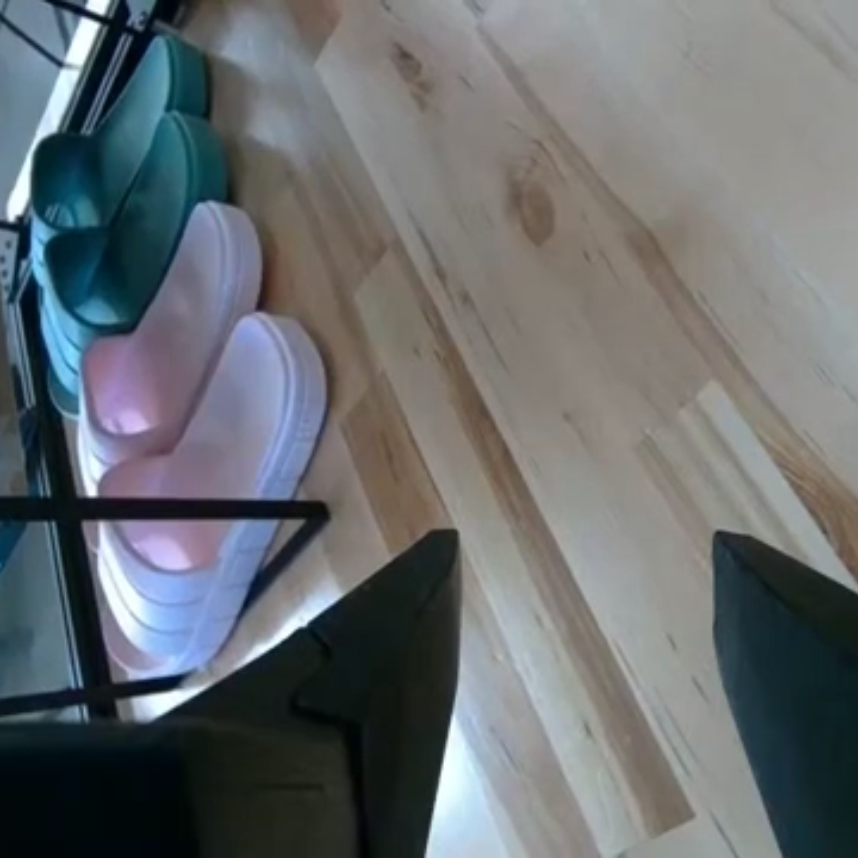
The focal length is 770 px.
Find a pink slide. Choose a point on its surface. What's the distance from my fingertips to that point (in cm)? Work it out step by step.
Where the fingertips would meet: at (599, 570), depth: about 11.0 cm
Pink slide: at (148, 368), depth: about 48.9 cm
Ahead = object depth - fingertip depth = 48.9 - 11.0 = 37.9 cm
Right of the fingertips: about -25.1 cm
Down from the fingertips: about -6.2 cm
Total distance = sqrt(ahead^2 + right^2 + down^2) = sqrt(37.9^2 + (-25.1)^2 + (-6.2)^2) = 45.9 cm
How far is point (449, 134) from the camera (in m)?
0.359
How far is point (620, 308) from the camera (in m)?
0.284
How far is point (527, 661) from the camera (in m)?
0.299
